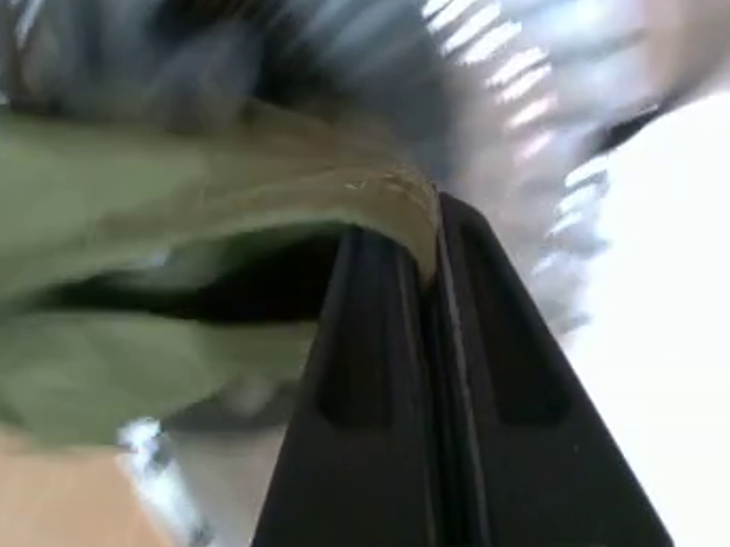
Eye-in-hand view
**Question:** For this image, determine the depth of pixel x=673, y=456. Tell me briefly.
**Answer:** From the lens, pixel x=673, y=456 is about 61.6 cm away.

**Question:** Estimate depth: pixel x=69, y=488. Tell me briefly.
**Answer:** The range from the camera to pixel x=69, y=488 is 66.8 cm.

**Question:** How much depth separates pixel x=724, y=541 from pixel x=56, y=537? Tell me briefly.
**Answer:** Behind pixel x=724, y=541, at a greater camera distance, sits pixel x=56, y=537, by 9.5 cm.

**Question:** Estimate, in the real 3D scene, the distance from pixel x=56, y=537 to pixel x=673, y=456. Tell me briefly.
**Answer:** The segment joining pixel x=56, y=537 and pixel x=673, y=456 has a length of 57.3 cm.

**Question:** How far is pixel x=35, y=471 from where the picture was taken? Tell me briefly.
**Answer:** From the viewpoint of this photo, pixel x=35, y=471 is 65.2 cm away.

**Question:** Using depth, how far is pixel x=73, y=528 from pixel x=724, y=541? Tell me briefly.
**Answer:** The distance from pixel x=73, y=528 to pixel x=724, y=541 is 58.2 cm.

